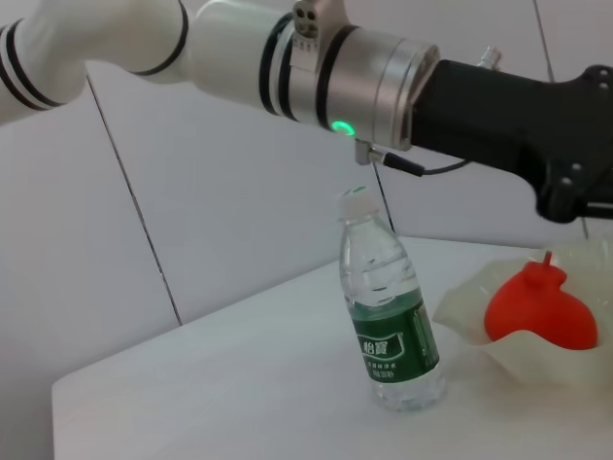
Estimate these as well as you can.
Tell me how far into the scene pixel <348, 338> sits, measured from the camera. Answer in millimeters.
651
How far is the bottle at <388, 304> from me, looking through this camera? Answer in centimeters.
44.4
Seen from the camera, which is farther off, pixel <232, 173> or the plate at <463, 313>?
pixel <232, 173>
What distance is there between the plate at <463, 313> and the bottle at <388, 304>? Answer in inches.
4.0
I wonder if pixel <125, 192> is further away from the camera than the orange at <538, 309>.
Yes.
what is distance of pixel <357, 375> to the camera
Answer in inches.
21.9
